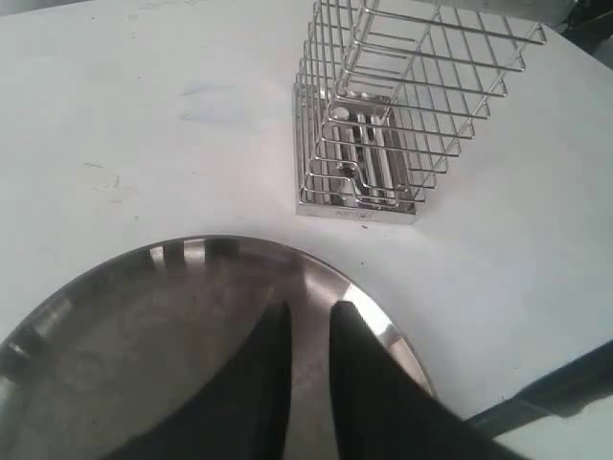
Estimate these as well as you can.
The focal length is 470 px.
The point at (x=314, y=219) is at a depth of 37.9 cm.
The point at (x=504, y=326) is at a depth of 34.8 cm.
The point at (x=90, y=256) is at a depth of 32.0 cm.
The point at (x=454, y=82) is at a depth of 54.8 cm.
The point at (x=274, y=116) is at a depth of 45.2 cm.
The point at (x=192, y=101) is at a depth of 44.3 cm.
